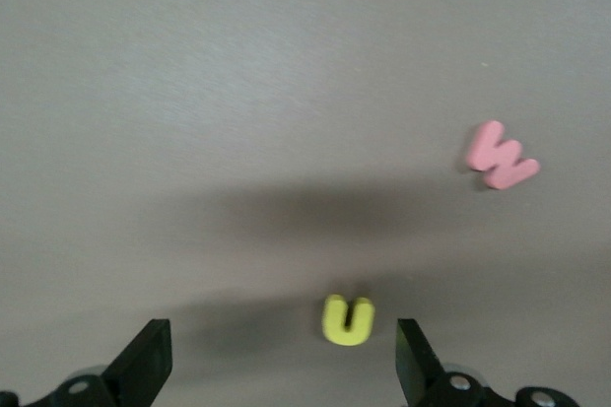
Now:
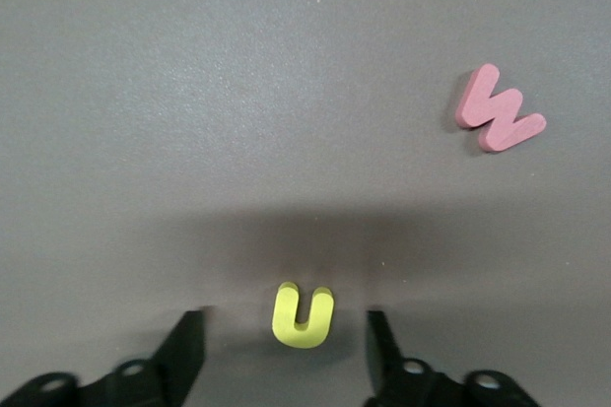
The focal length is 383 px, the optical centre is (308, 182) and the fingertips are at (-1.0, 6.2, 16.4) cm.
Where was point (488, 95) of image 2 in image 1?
[494, 145]
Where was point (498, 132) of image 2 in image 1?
[501, 174]
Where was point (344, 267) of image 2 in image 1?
[379, 282]
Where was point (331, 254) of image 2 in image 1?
[369, 272]
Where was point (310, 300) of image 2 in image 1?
[353, 307]
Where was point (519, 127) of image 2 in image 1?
[518, 170]
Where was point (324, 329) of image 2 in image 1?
[366, 332]
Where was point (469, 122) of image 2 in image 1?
[478, 167]
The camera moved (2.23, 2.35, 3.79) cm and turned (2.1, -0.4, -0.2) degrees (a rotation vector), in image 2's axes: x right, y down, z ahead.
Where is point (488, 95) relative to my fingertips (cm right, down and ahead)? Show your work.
Match in image 1: (494, 145)
Lens distortion: small
Without the rotation = (494, 145) rotated by (-2.1, 0.4, 0.2) degrees = (497, 160)
Parallax in y = 160 - 95 = 65 px
Pixels from centre = 160 - 182 = -22 px
Depth = (focal length × move down - pixels from centre × move ahead) / parallax = (383 × 2.35 - (-22) × 3.79) / 65 = (900.05 - (-83.38)) / 65 = 983.43 / 65 = 15.1 cm
Right of the camera = (x - centre x) × depth / focal length = (488 - 308) × 15.1 / 383 = 7.1 cm
Down from the camera = (y - centre y) × depth / focal length = (95 - 182) × 15.1 / 383 = -3.4 cm
Offset = (right, down, depth) - fingertips = (7.1, -3.4, 15.1) - (-1.0, 6.2, 16.4) = (8.1, -9.6, -1.3) cm
If I closed now, would that point be between the fingertips? no
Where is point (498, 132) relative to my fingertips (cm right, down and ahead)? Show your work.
Match in image 1: (501, 174)
Lens distortion: small
Without the rotation = (501, 174) rotated by (-2.1, 0.4, 0.2) degrees = (504, 189)
Parallax in y = 189 - 132 = 57 px
Pixels from centre = 189 - 182 = 7 px
Depth = (focal length × move down - pixels from centre × move ahead) / parallax = (383 × 2.35 - 7 × 3.79) / 57 = (900.05 - 26.53) / 57 = 873.52 / 57 = 15.3 cm
Right of the camera = (x - centre x) × depth / focal length = (498 - 308) × 15.3 / 383 = 7.6 cm
Down from the camera = (y - centre y) × depth / focal length = (132 - 182) × 15.3 / 383 = -2.0 cm
Offset = (right, down, depth) - fingertips = (7.6, -2.0, 15.3) - (-1.0, 6.2, 16.4) = (8.6, -8.2, -1.1) cm
If I closed now, would that point be between the fingertips? no
